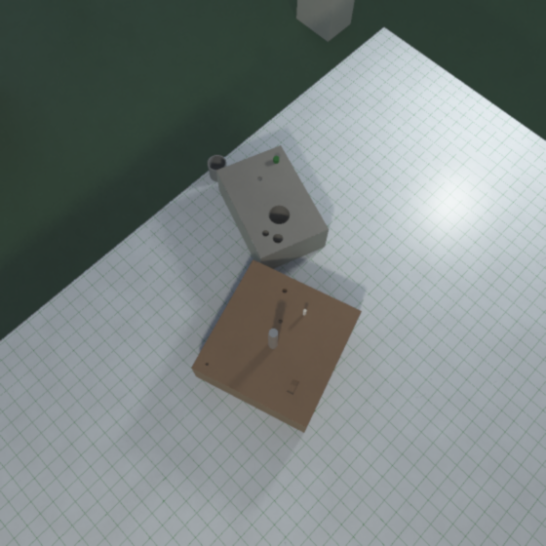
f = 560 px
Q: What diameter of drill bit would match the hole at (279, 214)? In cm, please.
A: 3.8
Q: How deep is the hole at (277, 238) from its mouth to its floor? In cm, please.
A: 2.7
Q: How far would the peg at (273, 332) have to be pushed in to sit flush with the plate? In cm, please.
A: 6.6
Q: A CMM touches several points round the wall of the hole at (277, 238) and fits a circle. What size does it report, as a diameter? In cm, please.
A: 1.8
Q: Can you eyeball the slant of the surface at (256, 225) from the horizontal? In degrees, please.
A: 0
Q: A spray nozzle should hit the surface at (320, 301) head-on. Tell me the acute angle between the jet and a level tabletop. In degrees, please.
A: 90
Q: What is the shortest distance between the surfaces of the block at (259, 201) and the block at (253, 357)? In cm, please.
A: 0.6
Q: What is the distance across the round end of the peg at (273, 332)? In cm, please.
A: 1.4
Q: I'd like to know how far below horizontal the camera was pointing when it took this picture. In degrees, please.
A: 67
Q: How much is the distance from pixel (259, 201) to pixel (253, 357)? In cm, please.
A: 28.2
